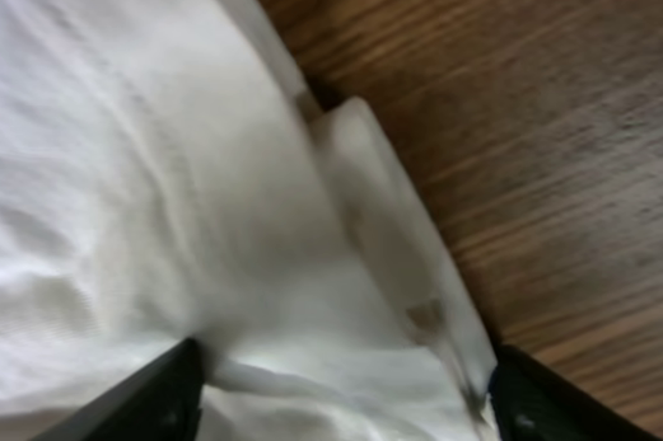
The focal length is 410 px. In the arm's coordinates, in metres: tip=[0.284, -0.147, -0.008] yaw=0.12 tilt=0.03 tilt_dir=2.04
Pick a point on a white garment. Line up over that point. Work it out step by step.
White garment: at (163, 224)
Going straight down, the gripper lands at: (352, 362)
Gap right in the picture ~ -0.037 m
Gap up in the picture ~ 0.036 m
Picture right, in the arm's axes = (cos(yaw), sin(yaw)) = (cos(0.12), sin(0.12)) = (0.993, 0.120)
Picture up, in the arm's axes = (-sin(yaw), cos(yaw)) = (-0.120, 0.993)
Move = gap right * picture right + gap up * picture up = -0.037 * (0.993, 0.120) + 0.036 * (-0.120, 0.993) = (-0.041, 0.031) m
Goal = tip + move = (0.284, -0.147) + (-0.041, 0.031) = (0.243, -0.116) m
Distance to move = sqrt((-0.041)**2 + 0.031**2) = 0.051 m
Lined up already (within 0.02 m)? 0.051 >= 0.02, so no
